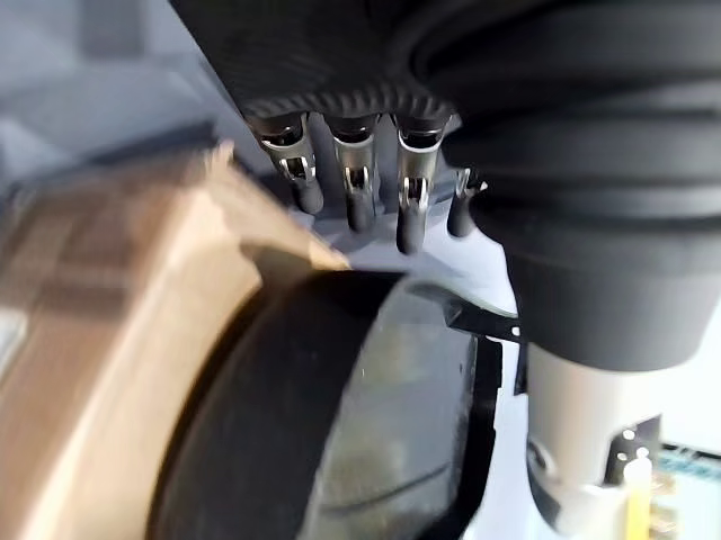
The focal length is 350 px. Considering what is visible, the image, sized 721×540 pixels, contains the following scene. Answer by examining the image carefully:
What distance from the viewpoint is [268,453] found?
3.94 inches

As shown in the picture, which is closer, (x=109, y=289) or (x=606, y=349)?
(x=606, y=349)

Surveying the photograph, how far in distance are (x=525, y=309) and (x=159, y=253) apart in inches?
4.14

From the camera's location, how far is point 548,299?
0.07 meters

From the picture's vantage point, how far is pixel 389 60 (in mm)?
63

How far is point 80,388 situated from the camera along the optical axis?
96 mm

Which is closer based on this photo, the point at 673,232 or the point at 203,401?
the point at 673,232

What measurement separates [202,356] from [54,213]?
0.290 feet

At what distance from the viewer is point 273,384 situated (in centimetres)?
11.0

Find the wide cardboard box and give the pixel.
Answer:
(101, 339)

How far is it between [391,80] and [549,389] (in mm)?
74

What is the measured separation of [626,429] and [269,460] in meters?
0.09

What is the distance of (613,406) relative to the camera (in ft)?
0.24

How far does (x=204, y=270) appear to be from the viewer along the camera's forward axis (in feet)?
0.39

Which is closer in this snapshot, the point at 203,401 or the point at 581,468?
the point at 581,468

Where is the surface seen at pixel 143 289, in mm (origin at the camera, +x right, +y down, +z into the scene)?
(-67, 0, 105)

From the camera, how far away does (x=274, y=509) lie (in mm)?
93

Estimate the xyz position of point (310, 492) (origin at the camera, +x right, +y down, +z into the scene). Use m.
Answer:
(-0.015, 0.053, 0.092)
